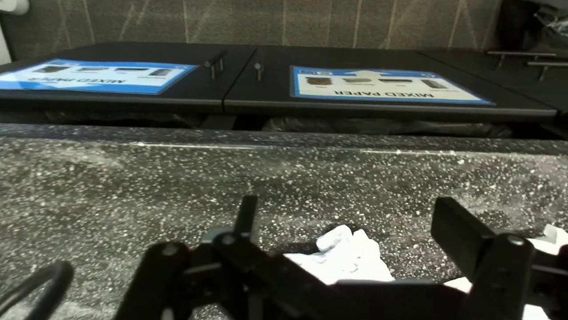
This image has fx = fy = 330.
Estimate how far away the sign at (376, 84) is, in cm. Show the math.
True size ≈ 28.0 cm
Edges: (294, 82), (462, 88)
Apparent size = sqrt((462 - 294)^2 + (88 - 82)^2) = 168 px
Depth = focal length * true size / apparent size = 330 * 28.0 / 168 = 55.0 cm
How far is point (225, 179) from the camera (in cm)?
28.9
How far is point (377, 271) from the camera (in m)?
0.30
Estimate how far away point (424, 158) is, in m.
0.28
